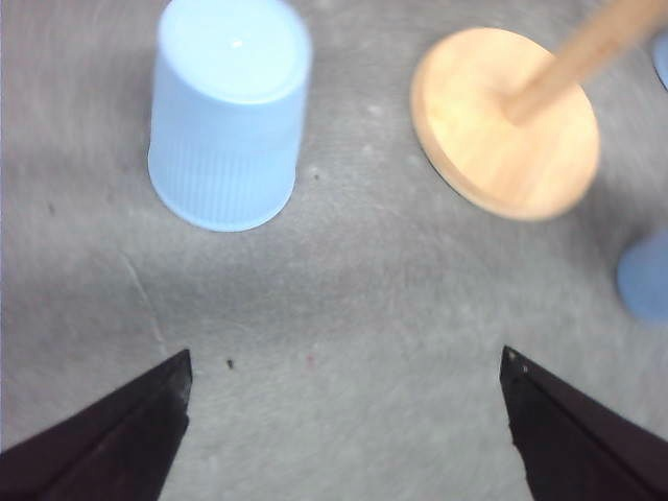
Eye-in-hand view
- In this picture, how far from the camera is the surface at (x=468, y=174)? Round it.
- ~32 centimetres.
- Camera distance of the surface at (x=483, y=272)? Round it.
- ~32 centimetres.
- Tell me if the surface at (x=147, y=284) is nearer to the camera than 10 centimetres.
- No.
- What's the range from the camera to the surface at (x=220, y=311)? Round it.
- ~26 centimetres.
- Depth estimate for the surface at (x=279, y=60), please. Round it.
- ~19 centimetres.
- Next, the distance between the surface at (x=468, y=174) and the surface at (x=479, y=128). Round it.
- ~4 centimetres.
